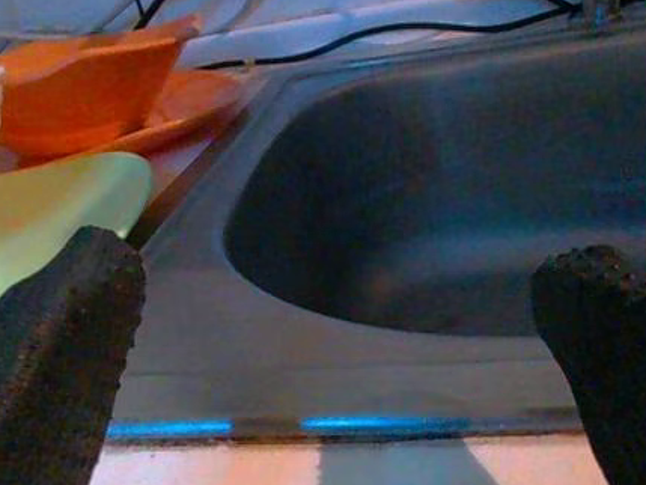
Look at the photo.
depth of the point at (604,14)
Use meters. 0.433 meters
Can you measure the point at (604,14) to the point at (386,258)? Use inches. 9.3 inches
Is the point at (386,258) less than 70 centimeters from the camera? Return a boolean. True
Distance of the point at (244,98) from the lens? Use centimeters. 42.1 centimeters
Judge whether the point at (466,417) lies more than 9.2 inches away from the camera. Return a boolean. False
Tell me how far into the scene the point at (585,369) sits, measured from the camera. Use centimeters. 9.0 centimeters
